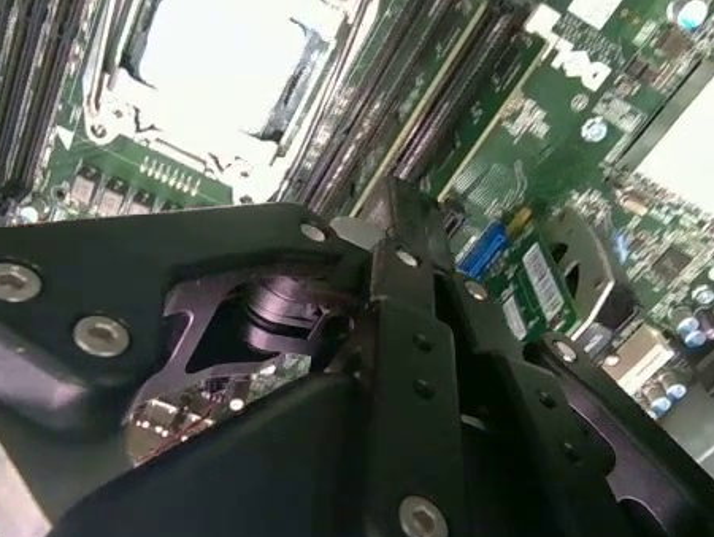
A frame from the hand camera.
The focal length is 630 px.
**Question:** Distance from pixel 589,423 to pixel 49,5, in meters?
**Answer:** Approx. 0.193 meters.

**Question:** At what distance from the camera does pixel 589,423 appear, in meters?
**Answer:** Approx. 0.114 meters.

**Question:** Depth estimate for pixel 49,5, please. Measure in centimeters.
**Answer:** Approx. 19.3 centimeters.

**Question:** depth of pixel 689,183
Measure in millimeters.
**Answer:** Approx. 212 millimeters.

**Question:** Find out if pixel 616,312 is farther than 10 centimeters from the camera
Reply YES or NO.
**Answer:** YES.

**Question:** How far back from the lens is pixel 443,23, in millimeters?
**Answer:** Approx. 192 millimeters.

